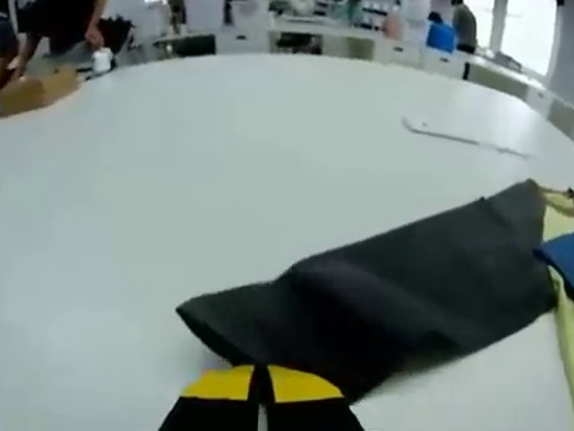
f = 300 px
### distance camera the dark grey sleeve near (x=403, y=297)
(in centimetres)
About 18.3 centimetres.

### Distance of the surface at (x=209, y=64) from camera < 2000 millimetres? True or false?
True.

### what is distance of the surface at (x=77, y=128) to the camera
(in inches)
About 18.4 inches.

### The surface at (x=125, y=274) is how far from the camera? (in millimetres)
About 202 millimetres.

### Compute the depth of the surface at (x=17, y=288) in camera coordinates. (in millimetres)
About 177 millimetres.

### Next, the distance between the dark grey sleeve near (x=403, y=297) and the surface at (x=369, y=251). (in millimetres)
About 47 millimetres.

